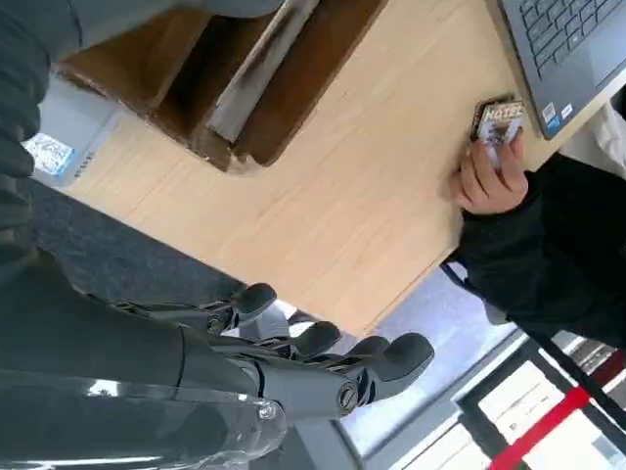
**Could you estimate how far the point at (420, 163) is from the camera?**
Around 0.477 m.

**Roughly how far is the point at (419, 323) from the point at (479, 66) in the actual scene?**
About 2.133 m apart.

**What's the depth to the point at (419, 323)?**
Depth: 2.404 m.

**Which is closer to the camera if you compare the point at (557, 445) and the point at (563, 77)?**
Should be the point at (563, 77).

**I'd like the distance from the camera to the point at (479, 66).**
Looks like 0.429 m.

